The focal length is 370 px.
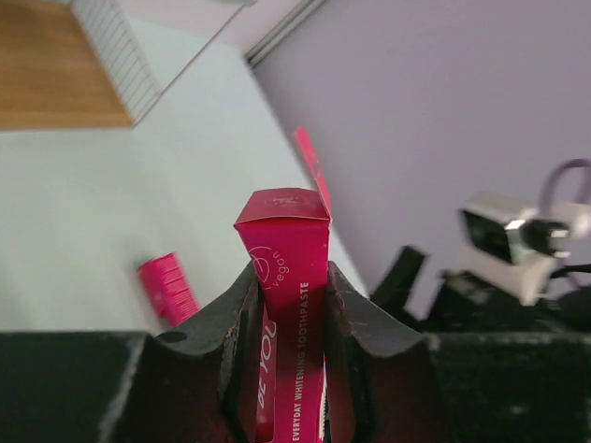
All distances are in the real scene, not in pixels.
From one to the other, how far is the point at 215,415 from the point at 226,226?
51.6 cm

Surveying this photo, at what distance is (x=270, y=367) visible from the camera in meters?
0.127

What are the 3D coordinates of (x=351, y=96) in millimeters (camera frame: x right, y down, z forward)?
(125, -280, 818)

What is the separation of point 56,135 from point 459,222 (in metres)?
0.724

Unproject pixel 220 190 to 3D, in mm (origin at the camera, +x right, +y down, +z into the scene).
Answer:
(-122, -51, 594)

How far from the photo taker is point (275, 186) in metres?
0.723

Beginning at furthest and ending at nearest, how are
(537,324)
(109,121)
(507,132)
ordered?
(507,132) > (109,121) > (537,324)

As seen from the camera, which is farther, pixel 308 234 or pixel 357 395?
pixel 308 234

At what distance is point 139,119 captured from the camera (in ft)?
1.592

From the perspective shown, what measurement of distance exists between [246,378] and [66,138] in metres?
0.447

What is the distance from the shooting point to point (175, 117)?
23.06 inches

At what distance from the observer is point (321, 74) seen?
839mm

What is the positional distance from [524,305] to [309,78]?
0.745m

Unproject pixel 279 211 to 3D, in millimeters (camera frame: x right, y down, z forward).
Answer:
(-5, -3, 116)

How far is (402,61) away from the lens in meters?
0.753

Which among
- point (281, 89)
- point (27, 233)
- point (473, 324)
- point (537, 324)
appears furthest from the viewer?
point (281, 89)

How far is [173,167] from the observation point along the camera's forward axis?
21.11 inches

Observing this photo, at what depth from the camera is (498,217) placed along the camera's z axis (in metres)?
0.227

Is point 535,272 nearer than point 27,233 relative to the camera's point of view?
Yes

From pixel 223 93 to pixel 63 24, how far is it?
0.291 metres

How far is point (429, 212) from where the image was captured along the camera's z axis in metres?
0.796

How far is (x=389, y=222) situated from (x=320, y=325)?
2.456 ft

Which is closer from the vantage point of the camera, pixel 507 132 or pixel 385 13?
pixel 507 132
